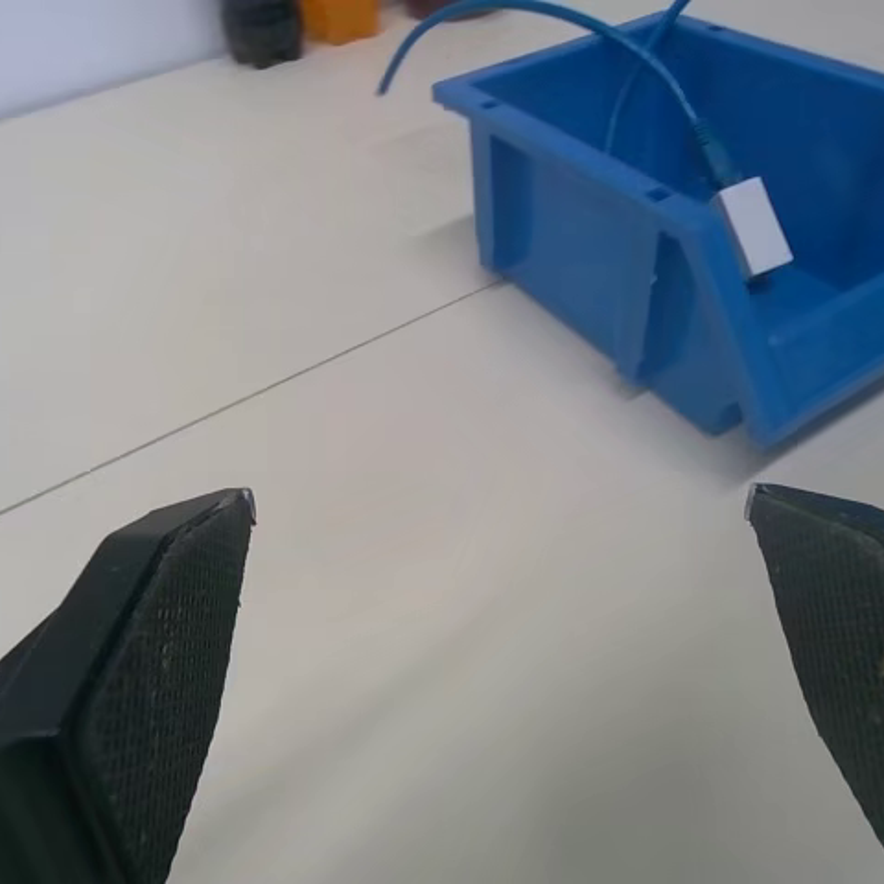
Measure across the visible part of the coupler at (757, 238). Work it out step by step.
True size ≈ 3.6 cm
Opposite edges: (736, 185), (771, 270)
Size in the image = sqrt((771 - 736)^2 + (270 - 185)^2) = 92 px
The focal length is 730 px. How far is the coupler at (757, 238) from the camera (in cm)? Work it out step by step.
Depth = focal length * true size / size in the image = 730 * 3.6 / 92 = 28.6 cm
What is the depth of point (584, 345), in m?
0.281
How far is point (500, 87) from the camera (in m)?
0.285
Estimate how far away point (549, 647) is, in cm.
19.2
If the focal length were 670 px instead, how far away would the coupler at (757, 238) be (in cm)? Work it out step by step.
Depth = focal length * true size / size in the image = 670 * 3.6 / 92 = 26.2 cm
